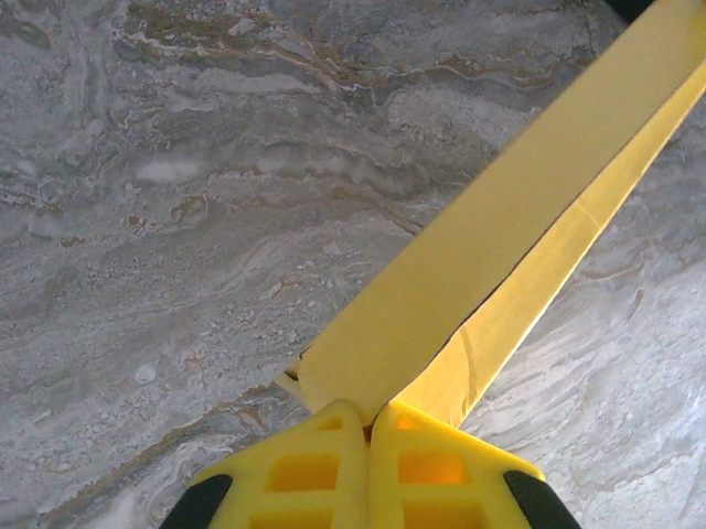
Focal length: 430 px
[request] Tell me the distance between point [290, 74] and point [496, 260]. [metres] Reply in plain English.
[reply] Point [290, 74] and point [496, 260] are 0.206 metres apart.
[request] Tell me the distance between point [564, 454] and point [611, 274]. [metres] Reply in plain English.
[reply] Point [564, 454] and point [611, 274] are 0.129 metres apart.
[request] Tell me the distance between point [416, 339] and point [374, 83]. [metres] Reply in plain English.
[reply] Point [416, 339] and point [374, 83] are 0.218 metres apart.
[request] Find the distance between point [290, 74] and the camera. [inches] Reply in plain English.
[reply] From where the picture was taken, point [290, 74] is about 10.3 inches away.
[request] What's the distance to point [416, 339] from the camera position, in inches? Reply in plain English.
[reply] From the lens, point [416, 339] is about 3.9 inches away.
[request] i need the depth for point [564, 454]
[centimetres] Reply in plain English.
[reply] Point [564, 454] appears at a camera distance of 29.1 centimetres.
